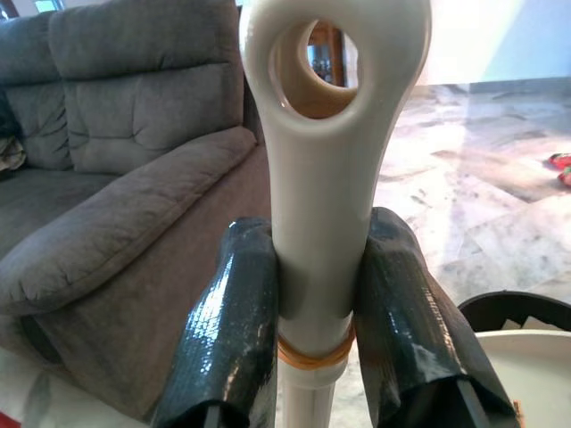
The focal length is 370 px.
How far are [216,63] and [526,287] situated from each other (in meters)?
1.088

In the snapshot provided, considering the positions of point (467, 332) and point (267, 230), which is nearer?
point (467, 332)

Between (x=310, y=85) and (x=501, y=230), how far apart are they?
144.6 centimetres

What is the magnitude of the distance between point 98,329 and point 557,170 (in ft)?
5.870

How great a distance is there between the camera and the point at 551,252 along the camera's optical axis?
1170 mm

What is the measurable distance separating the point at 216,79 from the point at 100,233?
513mm

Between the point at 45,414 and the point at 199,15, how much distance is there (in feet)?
3.609

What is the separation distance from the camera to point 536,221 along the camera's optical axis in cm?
130.9

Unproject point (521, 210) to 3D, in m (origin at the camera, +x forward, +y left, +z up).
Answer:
(1.379, -0.877, 0.009)

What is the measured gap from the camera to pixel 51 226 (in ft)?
2.408

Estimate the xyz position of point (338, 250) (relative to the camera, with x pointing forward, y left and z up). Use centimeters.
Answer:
(7.4, -1.0, -0.8)

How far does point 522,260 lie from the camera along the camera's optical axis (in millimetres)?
1160

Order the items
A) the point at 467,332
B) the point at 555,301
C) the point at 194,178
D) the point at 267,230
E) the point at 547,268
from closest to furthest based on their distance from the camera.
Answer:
the point at 467,332
the point at 267,230
the point at 555,301
the point at 194,178
the point at 547,268

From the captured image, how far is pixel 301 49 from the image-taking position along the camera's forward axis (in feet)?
0.225

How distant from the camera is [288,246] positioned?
7.7 cm

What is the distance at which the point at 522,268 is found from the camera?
113.4cm

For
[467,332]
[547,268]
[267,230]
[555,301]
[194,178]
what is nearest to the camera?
[467,332]

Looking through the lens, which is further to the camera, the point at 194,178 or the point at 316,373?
the point at 194,178

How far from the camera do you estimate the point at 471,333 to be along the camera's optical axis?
63mm

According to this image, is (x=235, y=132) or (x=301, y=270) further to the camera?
(x=235, y=132)

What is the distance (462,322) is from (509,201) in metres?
1.614

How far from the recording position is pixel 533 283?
1.076 m

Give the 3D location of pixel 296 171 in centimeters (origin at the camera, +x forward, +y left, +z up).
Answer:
(6.6, -0.1, 0.8)
